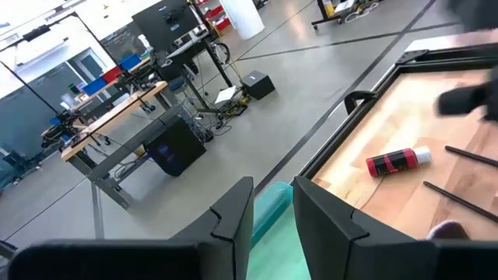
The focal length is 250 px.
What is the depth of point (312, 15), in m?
4.981
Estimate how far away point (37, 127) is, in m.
4.741
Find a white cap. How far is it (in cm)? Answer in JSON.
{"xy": [422, 152], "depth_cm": 41.6}
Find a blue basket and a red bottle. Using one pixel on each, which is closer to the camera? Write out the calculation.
Blue basket: at (97, 84), depth ≈ 455.5 cm
Red bottle: at (403, 159), depth ≈ 42.2 cm
Compare the depths: 42.2 < 455.5
Closer to the camera: red bottle
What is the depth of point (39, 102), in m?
4.625
